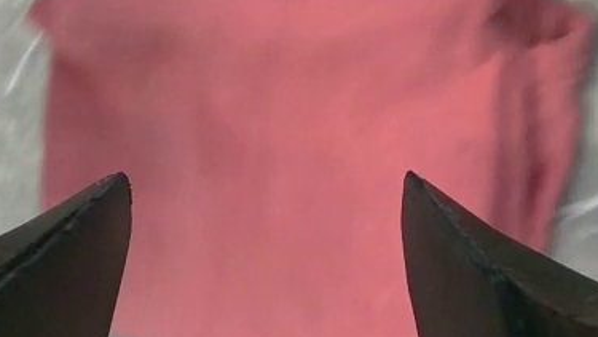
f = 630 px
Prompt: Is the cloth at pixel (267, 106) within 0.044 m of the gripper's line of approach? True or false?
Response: False.

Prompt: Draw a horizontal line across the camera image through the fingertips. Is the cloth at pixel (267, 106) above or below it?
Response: Above.

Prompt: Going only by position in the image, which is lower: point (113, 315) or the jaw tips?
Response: Point (113, 315).

